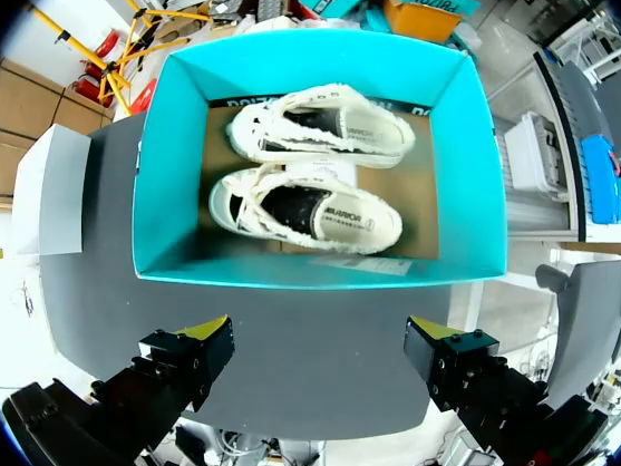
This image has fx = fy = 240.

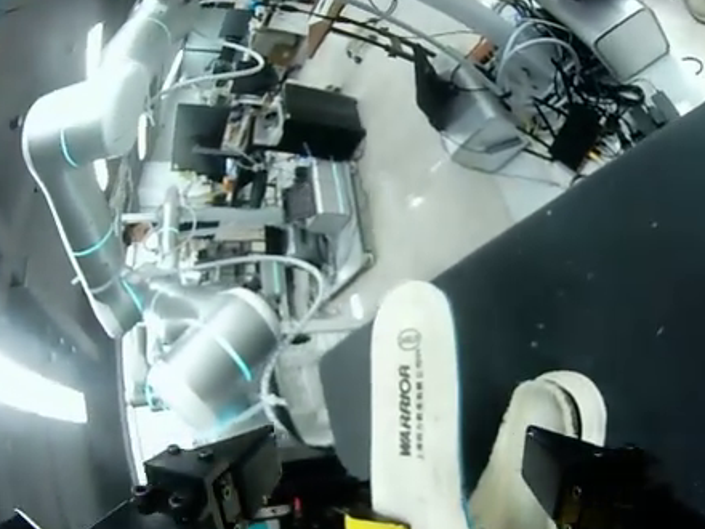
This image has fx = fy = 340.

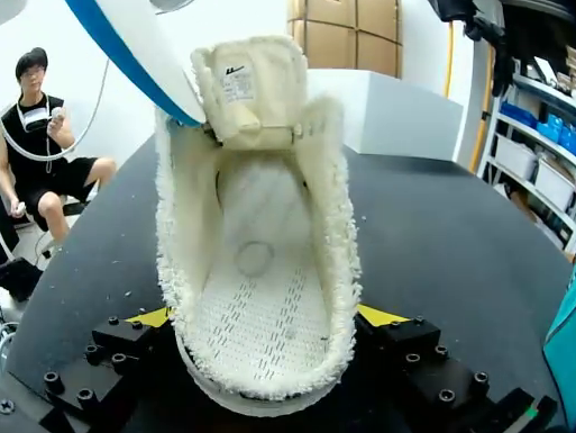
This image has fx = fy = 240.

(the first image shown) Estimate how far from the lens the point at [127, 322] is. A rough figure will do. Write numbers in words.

Thirty-six centimetres

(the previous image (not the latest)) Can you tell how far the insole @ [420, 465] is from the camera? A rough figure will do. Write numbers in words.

Fifteen centimetres

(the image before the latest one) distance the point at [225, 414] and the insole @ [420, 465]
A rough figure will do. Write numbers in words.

Twenty-seven centimetres

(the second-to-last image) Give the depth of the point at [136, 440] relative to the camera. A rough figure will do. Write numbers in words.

Three hundred sixty-six centimetres

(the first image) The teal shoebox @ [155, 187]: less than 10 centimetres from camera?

No

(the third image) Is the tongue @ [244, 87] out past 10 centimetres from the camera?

Yes

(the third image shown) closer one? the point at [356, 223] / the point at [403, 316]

The point at [403, 316]

